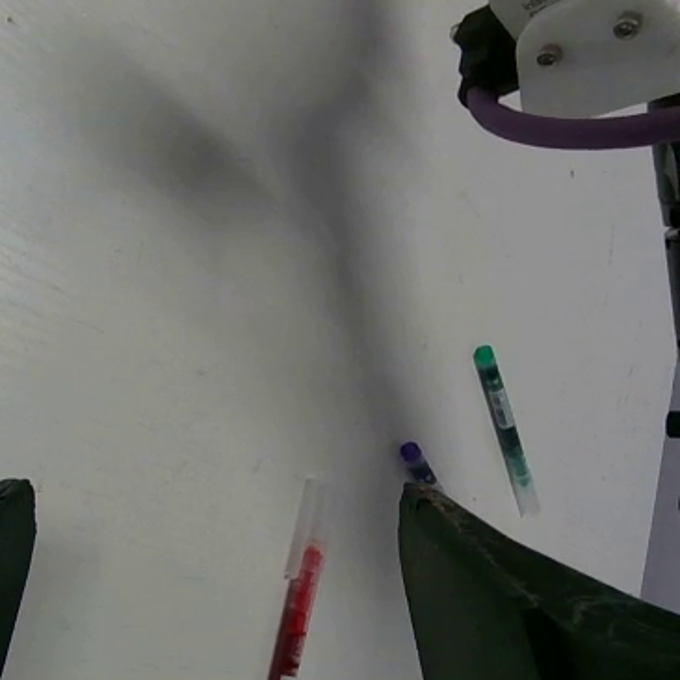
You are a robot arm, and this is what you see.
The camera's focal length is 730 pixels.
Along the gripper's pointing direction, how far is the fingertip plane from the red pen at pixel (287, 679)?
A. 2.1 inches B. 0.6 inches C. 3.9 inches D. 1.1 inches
D

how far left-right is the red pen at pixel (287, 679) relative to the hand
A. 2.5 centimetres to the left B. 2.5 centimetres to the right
B

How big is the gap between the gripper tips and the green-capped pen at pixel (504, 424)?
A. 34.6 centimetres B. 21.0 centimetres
A

